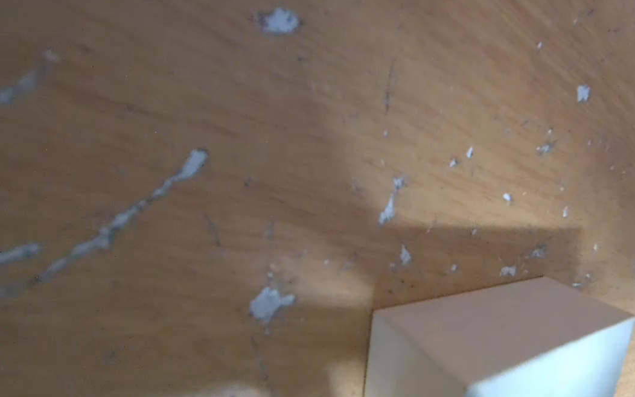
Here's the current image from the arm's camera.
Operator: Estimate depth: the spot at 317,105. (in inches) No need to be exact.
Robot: 3 in
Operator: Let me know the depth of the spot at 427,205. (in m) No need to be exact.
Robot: 0.11 m
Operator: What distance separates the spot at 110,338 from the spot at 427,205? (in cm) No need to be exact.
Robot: 7 cm
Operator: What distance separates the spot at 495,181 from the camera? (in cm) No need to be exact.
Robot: 12 cm
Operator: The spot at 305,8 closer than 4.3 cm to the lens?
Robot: No
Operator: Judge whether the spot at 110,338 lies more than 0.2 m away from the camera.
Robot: No
